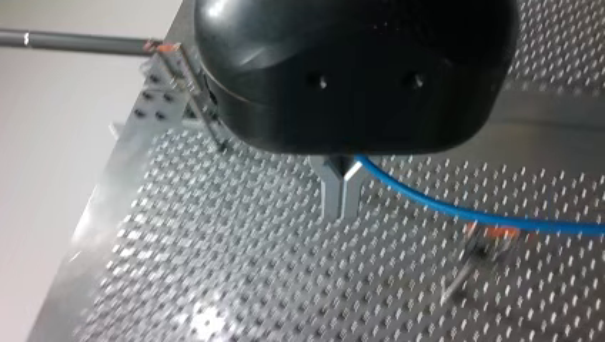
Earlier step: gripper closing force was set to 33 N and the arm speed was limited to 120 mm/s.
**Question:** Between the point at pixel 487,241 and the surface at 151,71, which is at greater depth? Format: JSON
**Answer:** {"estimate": "surface at 151,71"}

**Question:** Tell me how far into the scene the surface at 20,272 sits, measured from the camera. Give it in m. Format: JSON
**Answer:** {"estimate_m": 0.483}

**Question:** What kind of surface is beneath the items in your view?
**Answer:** It is a grey metal surface covered in a regular grid of small marks.

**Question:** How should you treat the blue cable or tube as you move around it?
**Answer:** Avoid snagging, pulling or pinching it

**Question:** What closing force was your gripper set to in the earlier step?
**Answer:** 33 N

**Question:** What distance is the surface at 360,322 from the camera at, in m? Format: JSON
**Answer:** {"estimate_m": 0.415}

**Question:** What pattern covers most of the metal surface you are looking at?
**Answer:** Rows of small, evenly spaced marks

